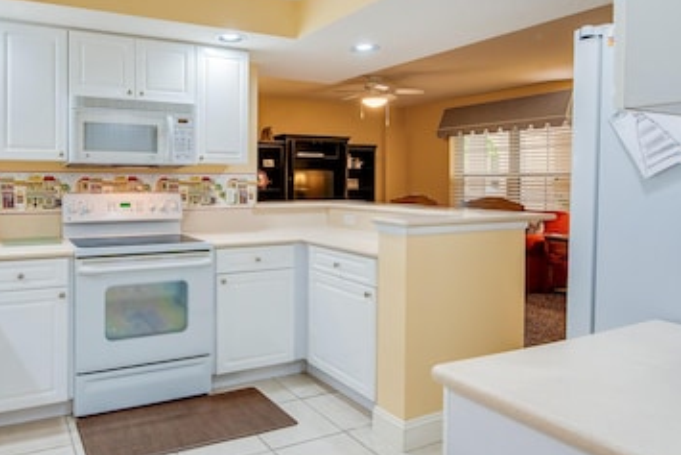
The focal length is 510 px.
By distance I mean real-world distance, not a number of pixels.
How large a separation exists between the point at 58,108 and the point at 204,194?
1163mm

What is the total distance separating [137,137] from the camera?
2845 millimetres

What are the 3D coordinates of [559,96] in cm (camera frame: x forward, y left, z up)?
(636, -243, 154)

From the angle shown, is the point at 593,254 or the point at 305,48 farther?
the point at 305,48

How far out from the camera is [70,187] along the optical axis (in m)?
2.92

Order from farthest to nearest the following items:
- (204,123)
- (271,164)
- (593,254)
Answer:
1. (271,164)
2. (204,123)
3. (593,254)

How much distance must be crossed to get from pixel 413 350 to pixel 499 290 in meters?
0.59

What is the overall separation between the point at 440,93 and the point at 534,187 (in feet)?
5.54

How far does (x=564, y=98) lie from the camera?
6.30 metres

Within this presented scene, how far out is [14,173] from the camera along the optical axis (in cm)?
272

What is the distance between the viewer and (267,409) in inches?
111

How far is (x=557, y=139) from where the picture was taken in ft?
21.4

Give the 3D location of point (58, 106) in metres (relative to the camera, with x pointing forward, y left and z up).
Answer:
(2.61, 1.61, 0.69)

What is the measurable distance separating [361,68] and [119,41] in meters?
1.94

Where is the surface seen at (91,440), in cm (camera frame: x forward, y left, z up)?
(234, 120, -101)

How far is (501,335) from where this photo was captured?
285 cm

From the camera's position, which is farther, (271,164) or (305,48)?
(271,164)

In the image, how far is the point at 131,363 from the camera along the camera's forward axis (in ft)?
8.60

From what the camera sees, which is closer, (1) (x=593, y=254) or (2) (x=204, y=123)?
(1) (x=593, y=254)

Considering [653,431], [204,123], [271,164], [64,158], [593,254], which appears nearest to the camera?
[653,431]

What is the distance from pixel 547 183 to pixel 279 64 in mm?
4164

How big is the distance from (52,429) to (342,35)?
270 centimetres

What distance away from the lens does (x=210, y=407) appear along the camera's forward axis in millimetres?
2780
